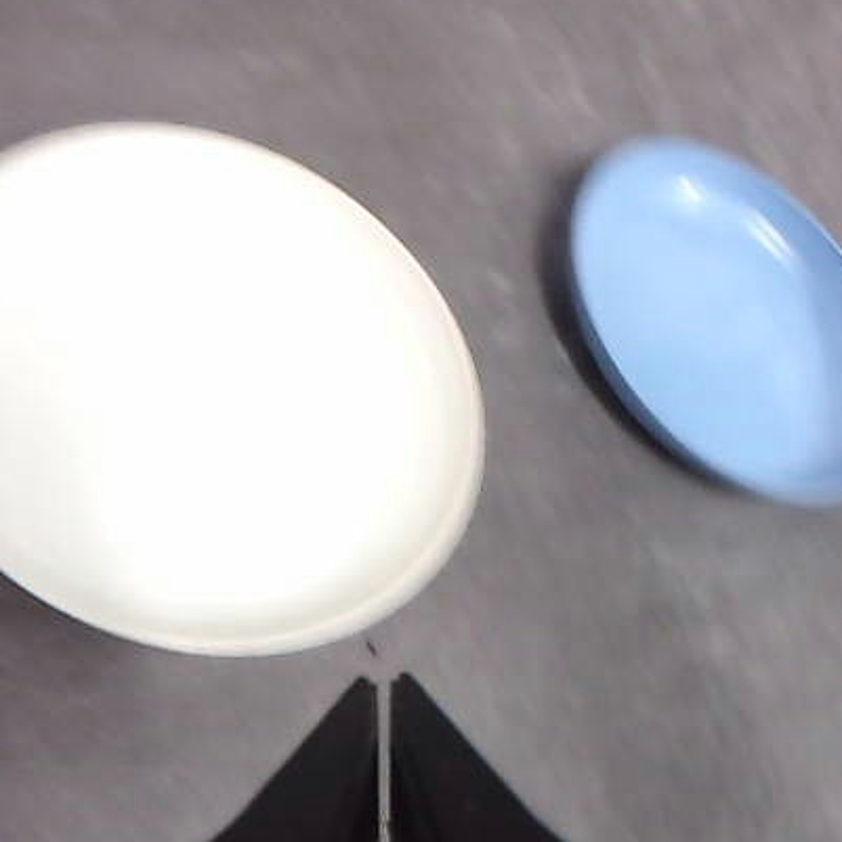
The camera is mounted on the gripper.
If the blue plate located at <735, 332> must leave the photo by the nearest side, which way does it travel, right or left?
Right.
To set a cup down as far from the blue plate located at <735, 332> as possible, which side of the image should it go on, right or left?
Left.
